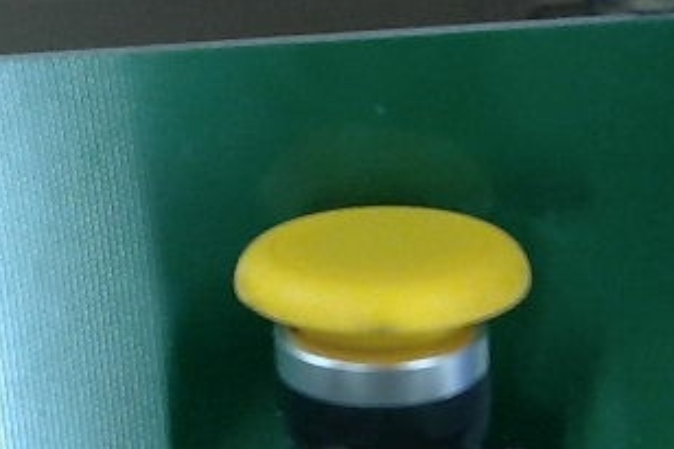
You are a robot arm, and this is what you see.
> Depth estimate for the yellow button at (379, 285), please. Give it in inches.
5.4
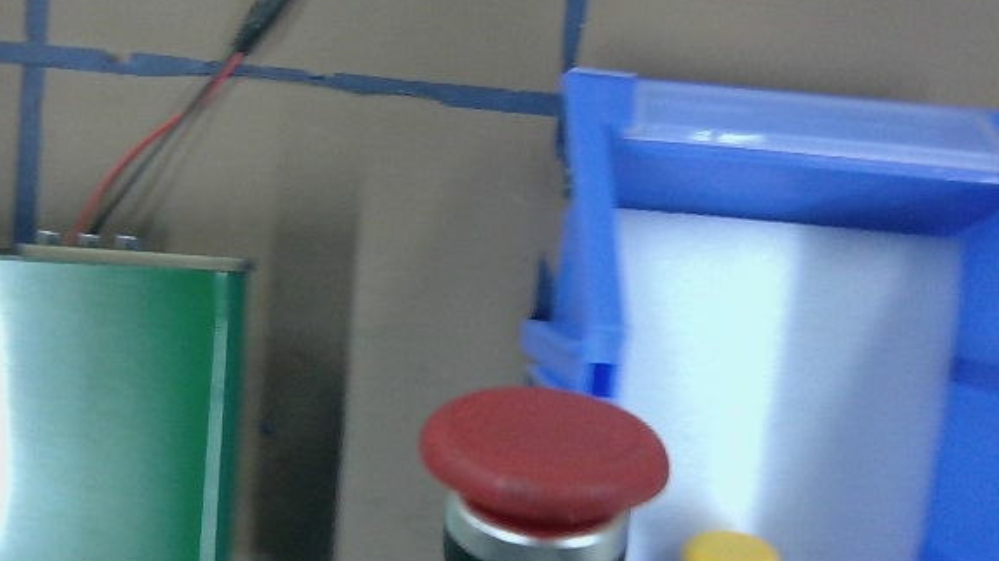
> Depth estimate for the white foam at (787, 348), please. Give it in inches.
13.9
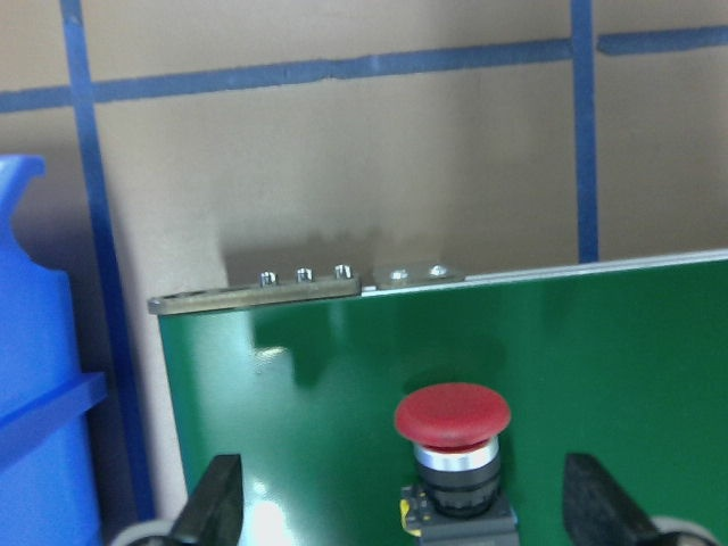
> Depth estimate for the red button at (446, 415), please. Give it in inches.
7.7
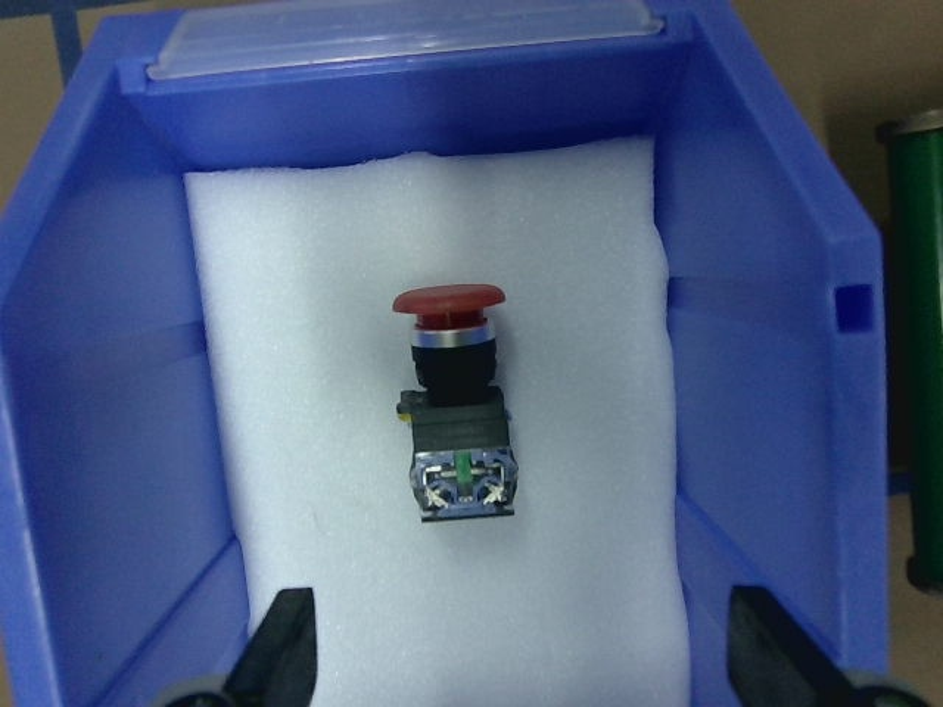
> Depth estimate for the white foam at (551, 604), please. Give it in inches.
10.8
